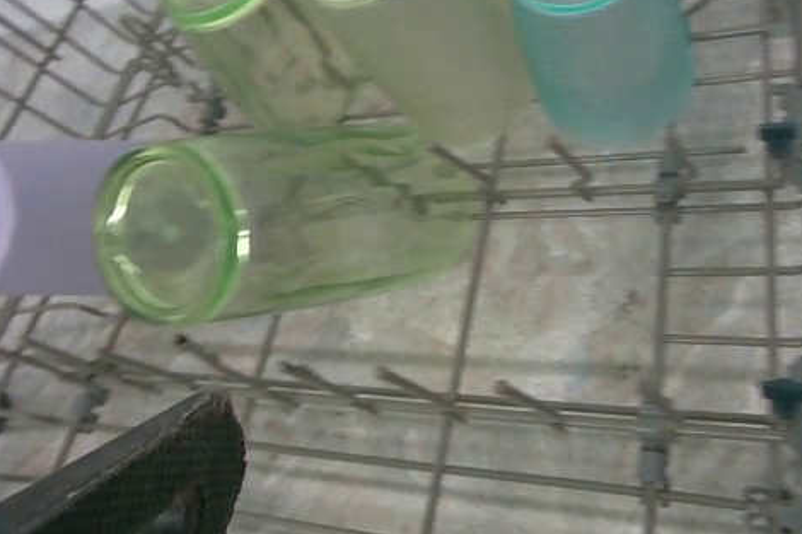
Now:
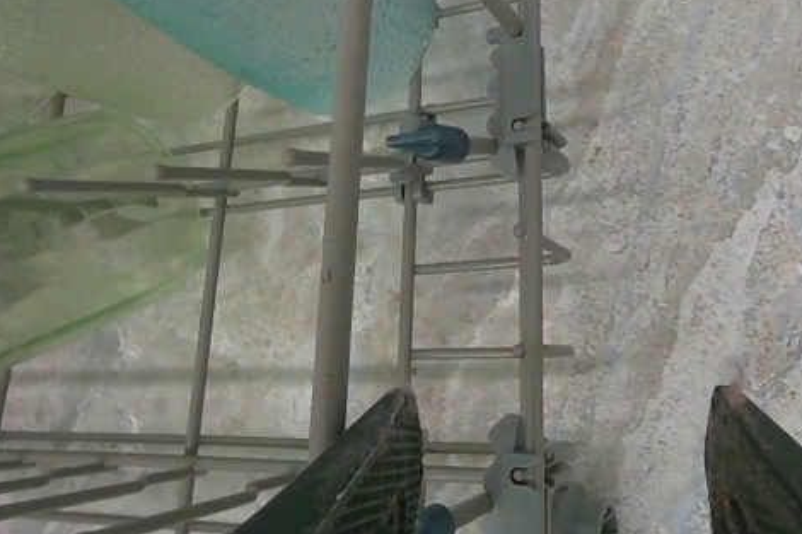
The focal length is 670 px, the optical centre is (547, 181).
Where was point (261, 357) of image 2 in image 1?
[489, 348]
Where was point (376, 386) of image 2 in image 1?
[598, 379]
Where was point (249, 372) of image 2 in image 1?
[476, 360]
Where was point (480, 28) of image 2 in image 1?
[701, 104]
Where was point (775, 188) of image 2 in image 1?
out of view
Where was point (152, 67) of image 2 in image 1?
[475, 89]
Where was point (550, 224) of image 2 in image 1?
[765, 258]
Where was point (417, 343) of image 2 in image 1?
[640, 346]
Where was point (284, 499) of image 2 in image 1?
on the gripper
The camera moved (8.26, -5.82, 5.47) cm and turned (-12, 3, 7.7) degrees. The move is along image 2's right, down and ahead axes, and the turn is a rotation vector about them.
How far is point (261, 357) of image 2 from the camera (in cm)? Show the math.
In image 1: (489, 348)
Lens distortion: small
Corrected for the turn = (489, 348) rotated by (12, -3, -7.7) degrees = (469, 214)
Shift in x = 469 - 261 = 208 px
Pixels from centre = 469 - 547 = -78 px
Depth = (focal length * move right - pixels from centre * move ahead) / shift = (670 * 8.26 - (-78) * 5.47) / 208 = (5534.2 - (-426.66)) / 208 = 5960.86 / 208 = 28.7 cm
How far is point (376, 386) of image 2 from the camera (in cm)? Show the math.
In image 1: (598, 379)
Lens distortion: small
Corrected for the turn = (598, 379) rotated by (12, -3, -7.7) degrees = (577, 227)
Shift in x = 577 - 376 = 201 px
Pixels from centre = 577 - 547 = 30 px
Depth = (focal length * move right - pixels from centre * move ahead) / shift = (670 * 8.26 - 30 * 5.47) / 201 = (5534.2 - 164.1) / 201 = 5370.1 / 201 = 26.7 cm
